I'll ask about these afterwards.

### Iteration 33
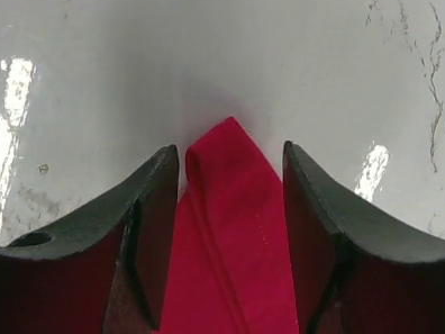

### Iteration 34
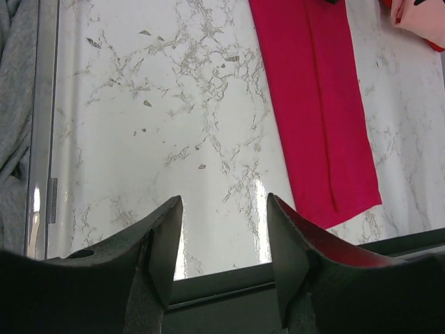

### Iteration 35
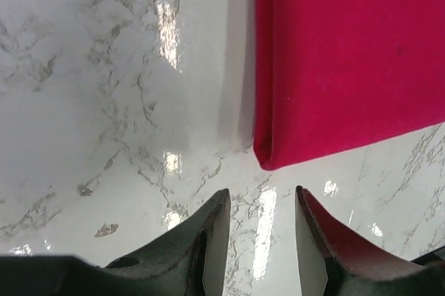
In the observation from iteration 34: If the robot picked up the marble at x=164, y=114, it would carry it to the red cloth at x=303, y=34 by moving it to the right in the frame.
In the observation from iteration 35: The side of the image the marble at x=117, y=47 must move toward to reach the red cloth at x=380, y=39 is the right.
